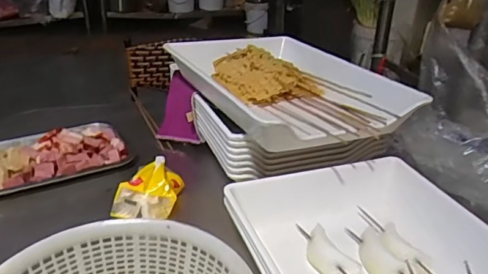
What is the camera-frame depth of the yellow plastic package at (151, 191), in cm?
66.1
